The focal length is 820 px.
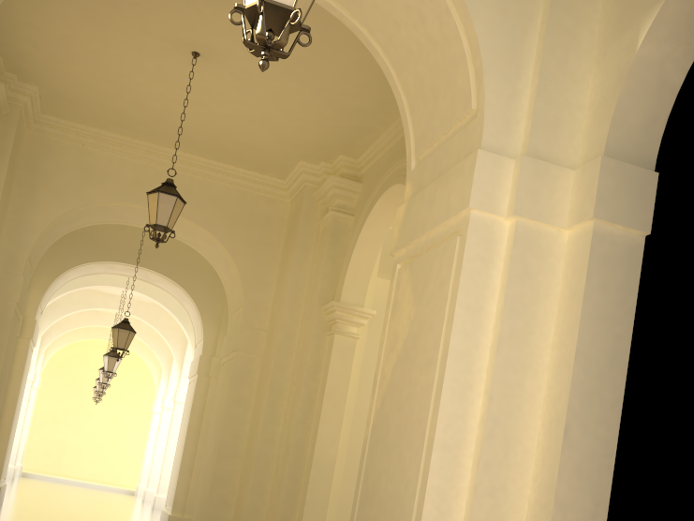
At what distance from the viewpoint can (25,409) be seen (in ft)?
92.9

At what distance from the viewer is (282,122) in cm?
1227

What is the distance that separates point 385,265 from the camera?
18683 mm

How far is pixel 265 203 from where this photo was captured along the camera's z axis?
568 inches

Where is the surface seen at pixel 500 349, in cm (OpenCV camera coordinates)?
(104, 61, 560)

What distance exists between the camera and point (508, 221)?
5933mm

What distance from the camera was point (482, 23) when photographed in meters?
6.19

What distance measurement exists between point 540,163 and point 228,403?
8739mm

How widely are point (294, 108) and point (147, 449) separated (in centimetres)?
2455

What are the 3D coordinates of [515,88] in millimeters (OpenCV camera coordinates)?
(1184, -1186, 6175)

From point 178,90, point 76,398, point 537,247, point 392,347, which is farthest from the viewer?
point 76,398

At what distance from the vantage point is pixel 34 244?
42.9 feet

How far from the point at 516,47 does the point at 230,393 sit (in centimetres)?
873

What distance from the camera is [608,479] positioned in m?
5.31

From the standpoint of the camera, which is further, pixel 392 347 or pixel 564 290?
pixel 392 347

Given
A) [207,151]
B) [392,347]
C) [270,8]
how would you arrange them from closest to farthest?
[270,8]
[392,347]
[207,151]

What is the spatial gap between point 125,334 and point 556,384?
1180 cm

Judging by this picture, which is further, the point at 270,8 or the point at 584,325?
the point at 584,325

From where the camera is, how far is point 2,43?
11.3m

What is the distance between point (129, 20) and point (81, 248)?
8.42m

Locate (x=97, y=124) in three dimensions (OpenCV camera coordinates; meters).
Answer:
(-3.97, -2.14, 13.39)

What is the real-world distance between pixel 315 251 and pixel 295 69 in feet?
11.0
